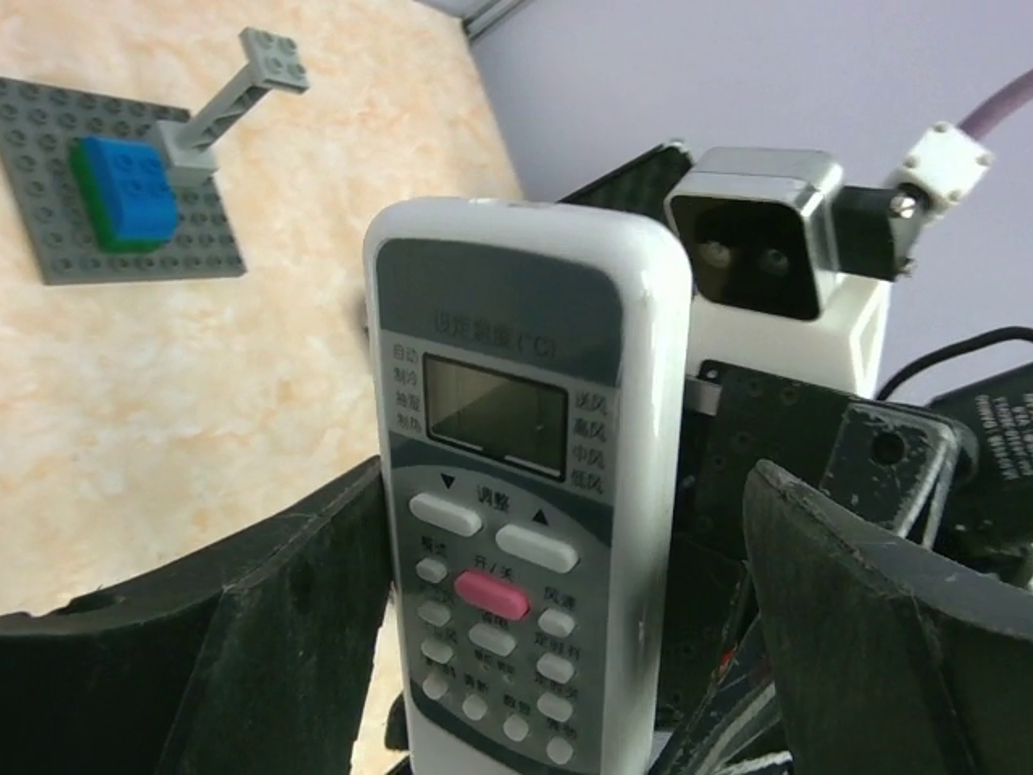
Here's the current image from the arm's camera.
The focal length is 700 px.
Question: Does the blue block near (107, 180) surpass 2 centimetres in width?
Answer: Yes

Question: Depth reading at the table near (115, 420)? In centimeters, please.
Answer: 40.9

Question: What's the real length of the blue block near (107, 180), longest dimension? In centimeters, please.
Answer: 6.1

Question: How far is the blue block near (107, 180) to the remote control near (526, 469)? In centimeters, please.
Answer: 41.6

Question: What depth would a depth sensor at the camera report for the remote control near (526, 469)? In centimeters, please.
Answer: 11.5

